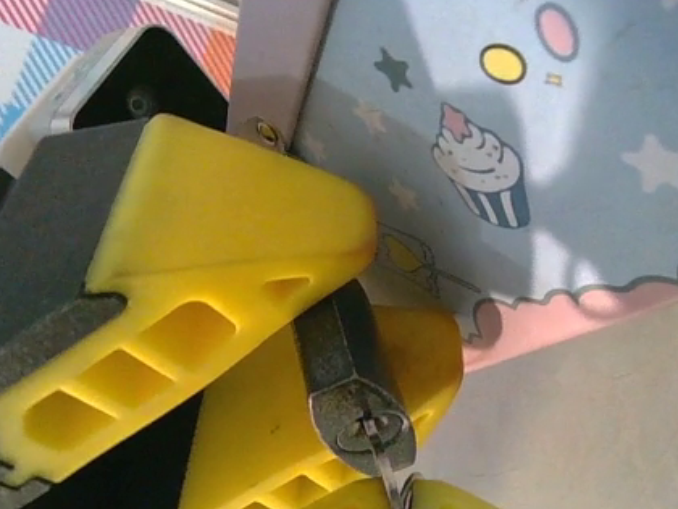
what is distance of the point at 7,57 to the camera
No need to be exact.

Roughly 28 inches.

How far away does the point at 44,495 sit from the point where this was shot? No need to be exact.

Roughly 5 inches.

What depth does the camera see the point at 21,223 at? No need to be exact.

Roughly 4 inches.

